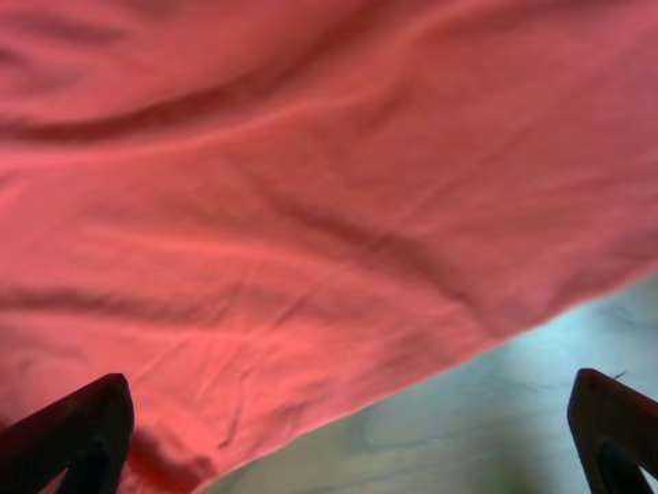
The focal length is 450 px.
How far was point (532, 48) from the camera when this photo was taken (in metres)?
0.158

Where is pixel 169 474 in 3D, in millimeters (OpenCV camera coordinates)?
(-117, 167, 330)

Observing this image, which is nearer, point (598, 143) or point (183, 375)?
point (598, 143)

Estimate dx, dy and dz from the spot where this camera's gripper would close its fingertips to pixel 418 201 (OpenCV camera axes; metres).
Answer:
(0.036, -0.055, 0.101)

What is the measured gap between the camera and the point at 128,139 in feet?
0.682

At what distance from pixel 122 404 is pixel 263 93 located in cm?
13.3

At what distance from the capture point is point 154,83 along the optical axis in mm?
192

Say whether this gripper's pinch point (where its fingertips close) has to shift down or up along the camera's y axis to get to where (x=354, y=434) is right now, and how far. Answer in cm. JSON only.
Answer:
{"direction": "down", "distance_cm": 8.4}

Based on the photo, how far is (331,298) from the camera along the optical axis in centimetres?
23.1

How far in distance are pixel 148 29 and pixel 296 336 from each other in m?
0.163

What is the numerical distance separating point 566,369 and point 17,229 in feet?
1.001

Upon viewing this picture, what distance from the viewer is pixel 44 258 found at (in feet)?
0.841

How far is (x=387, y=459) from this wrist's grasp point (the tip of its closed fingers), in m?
0.221

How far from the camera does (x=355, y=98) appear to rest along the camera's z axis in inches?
7.05

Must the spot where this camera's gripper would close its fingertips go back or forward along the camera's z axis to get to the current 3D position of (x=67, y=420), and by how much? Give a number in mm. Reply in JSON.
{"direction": "back", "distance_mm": 19}

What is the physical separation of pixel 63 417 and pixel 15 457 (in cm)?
1.0

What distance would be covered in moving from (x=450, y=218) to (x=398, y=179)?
0.030 m

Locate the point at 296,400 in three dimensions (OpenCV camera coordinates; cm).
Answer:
(-1.9, 9.4, 27.5)

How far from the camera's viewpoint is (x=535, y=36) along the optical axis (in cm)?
15.6

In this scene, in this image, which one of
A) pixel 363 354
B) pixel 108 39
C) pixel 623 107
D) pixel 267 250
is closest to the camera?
pixel 623 107

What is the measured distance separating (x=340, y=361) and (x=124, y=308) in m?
0.130

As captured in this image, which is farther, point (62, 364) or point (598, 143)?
point (62, 364)

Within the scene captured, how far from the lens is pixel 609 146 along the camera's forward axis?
16.8 cm

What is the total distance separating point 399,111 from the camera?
178 millimetres

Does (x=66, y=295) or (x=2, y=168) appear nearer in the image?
(x=2, y=168)

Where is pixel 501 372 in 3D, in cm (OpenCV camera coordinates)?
(9.3, 6.7, 23.5)

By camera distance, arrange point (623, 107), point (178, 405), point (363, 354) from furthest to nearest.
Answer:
point (178, 405)
point (363, 354)
point (623, 107)
